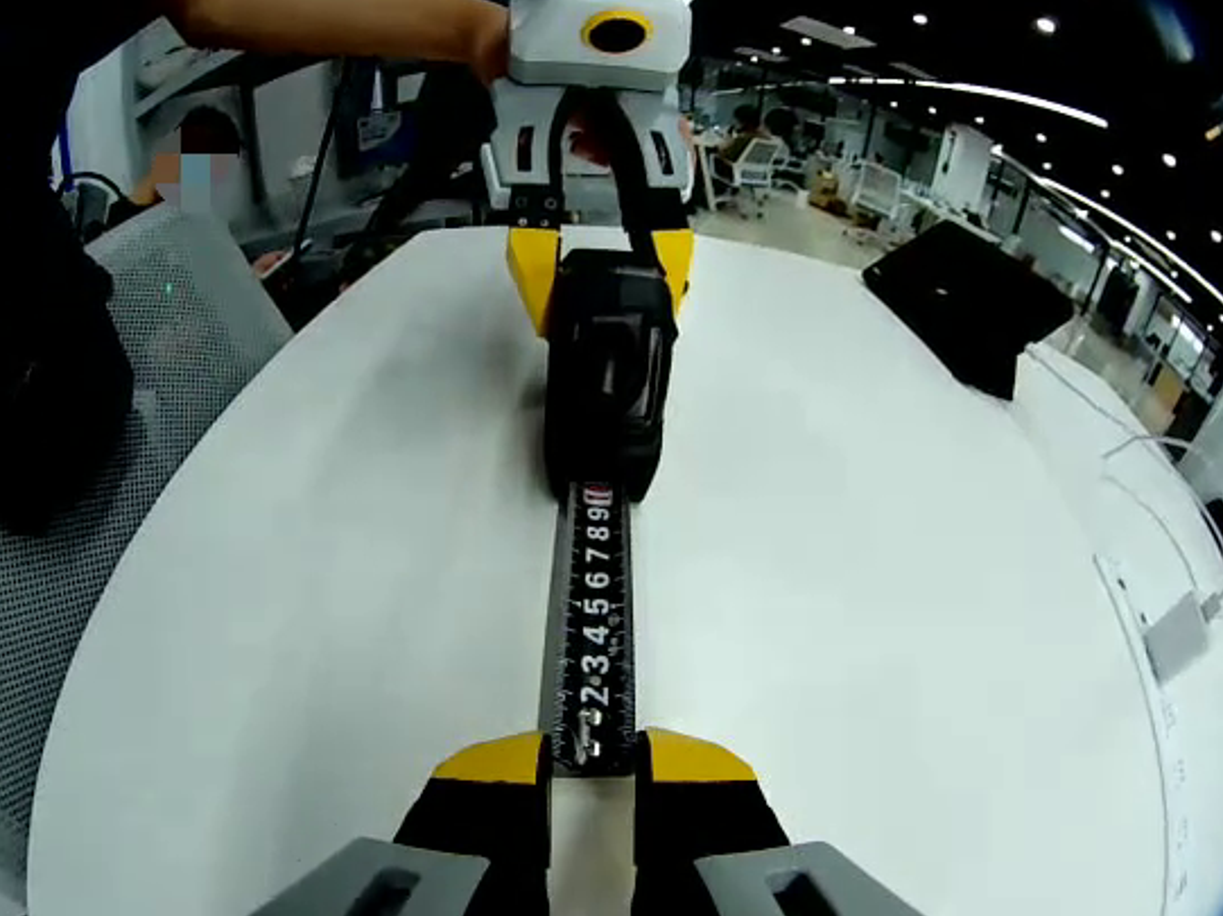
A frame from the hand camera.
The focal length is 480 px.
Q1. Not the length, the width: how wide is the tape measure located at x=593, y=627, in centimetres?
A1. approximately 2.5 cm

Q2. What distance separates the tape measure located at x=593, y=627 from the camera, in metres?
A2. approximately 0.141 m

